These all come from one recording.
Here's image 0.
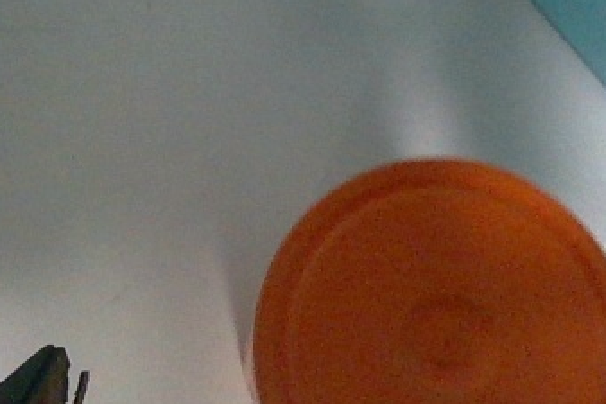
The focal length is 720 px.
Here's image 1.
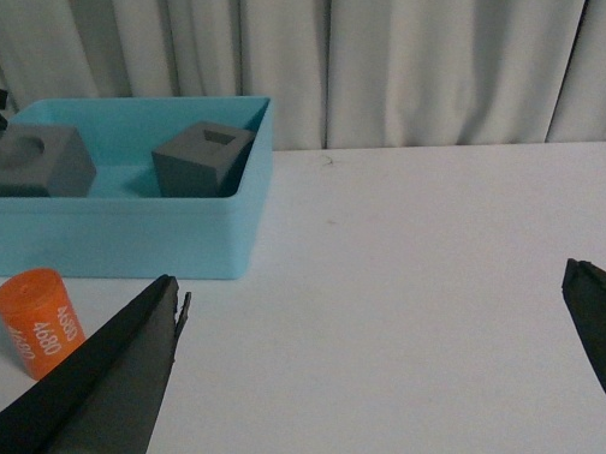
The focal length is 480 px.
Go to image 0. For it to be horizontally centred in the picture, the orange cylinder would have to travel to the left.
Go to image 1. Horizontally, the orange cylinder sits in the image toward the left.
